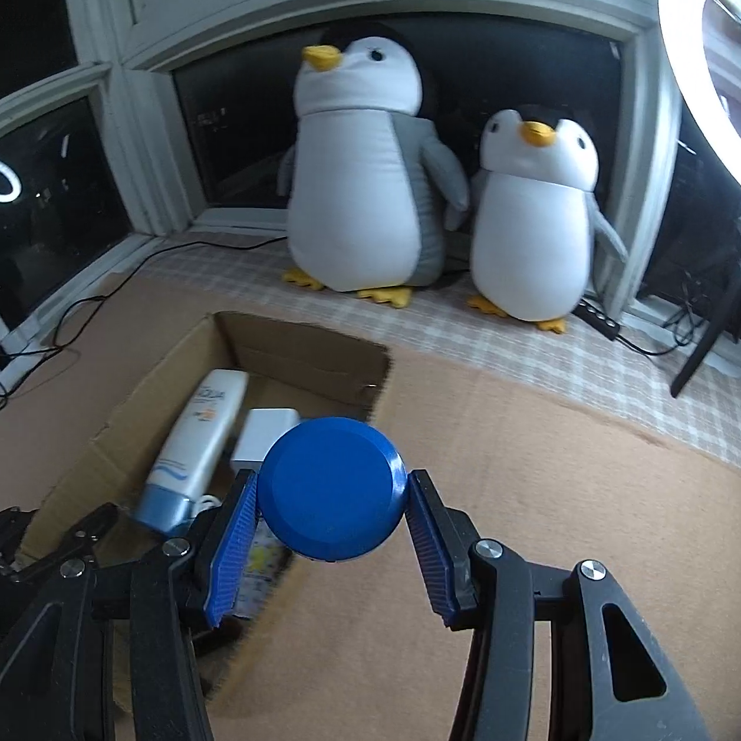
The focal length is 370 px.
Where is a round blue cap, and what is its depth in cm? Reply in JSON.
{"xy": [331, 484], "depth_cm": 11.1}
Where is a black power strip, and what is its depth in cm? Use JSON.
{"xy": [586, 311], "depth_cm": 32.1}
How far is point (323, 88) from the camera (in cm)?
24.9
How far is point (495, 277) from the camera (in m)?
0.307
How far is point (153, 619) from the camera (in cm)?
5.0
